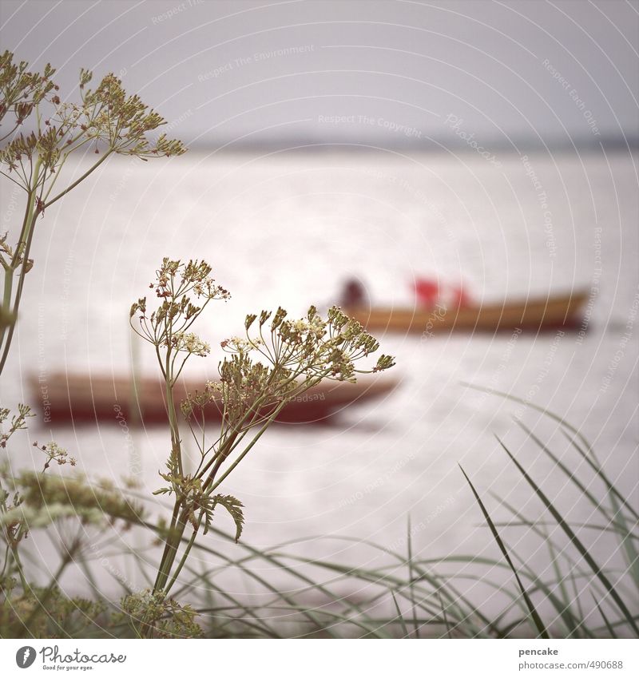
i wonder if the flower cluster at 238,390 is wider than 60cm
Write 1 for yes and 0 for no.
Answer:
0
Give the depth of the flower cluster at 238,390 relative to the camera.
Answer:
Maybe 102.0cm.
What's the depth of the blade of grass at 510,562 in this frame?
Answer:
Approximately 104.0cm.
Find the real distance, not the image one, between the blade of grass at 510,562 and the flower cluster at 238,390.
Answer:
My estimate is 30.0cm.
